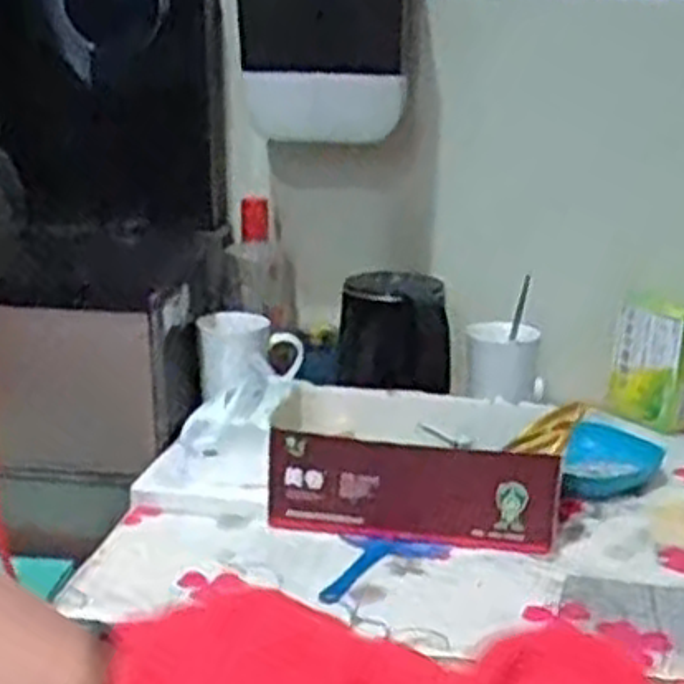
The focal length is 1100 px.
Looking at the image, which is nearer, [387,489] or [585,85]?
[387,489]

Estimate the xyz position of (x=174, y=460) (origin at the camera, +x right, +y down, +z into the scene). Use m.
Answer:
(-0.150, 0.107, 0.995)

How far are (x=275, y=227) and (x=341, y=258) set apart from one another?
3.20 inches

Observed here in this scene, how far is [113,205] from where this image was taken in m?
1.22

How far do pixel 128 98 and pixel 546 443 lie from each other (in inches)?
22.51

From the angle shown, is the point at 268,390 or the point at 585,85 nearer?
the point at 268,390

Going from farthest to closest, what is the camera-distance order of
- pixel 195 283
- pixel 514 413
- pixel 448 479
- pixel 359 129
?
1. pixel 195 283
2. pixel 359 129
3. pixel 514 413
4. pixel 448 479

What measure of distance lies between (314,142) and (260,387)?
271 mm

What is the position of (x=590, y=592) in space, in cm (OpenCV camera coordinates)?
(19.7, 19.8, 84.6)

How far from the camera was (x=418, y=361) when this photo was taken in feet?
3.67

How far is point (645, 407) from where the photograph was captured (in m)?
1.24

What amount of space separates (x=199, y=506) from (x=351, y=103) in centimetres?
42.5

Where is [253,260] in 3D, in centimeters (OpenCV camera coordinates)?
(-9.8, -9.0, 125.7)

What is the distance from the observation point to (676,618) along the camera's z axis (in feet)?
2.63

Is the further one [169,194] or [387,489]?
[169,194]

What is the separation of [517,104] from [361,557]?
0.59 metres

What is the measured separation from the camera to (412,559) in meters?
0.92

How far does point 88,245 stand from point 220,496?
365mm

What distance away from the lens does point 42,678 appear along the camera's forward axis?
1.034 feet

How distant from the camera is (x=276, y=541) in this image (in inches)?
37.21

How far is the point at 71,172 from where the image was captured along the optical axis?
3.922 ft

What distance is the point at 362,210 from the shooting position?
1184mm

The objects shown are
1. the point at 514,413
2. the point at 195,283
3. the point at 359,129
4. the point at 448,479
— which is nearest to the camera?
the point at 448,479
